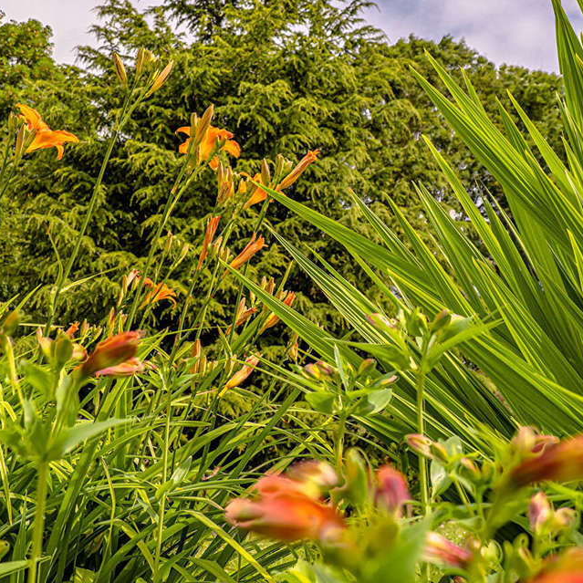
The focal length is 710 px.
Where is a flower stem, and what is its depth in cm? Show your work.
Pixel: (421, 431)
Edges: (419, 363), (425, 516)
Apparent span = √((425 - 419)² + (516 - 363)²) = 153 px
True span ≈ 9.9 cm
Depth = focal length · true span / apparent span = 710 · 9.9 / 153 = 45.9 cm
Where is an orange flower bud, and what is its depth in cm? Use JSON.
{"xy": [579, 457], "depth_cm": 30.7}
